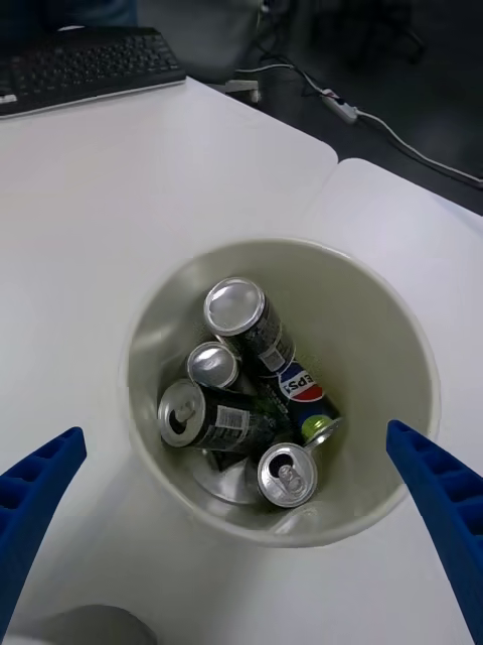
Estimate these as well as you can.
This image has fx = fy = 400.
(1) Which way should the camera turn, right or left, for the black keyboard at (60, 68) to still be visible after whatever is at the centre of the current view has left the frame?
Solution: left
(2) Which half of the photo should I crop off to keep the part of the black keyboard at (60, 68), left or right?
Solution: right
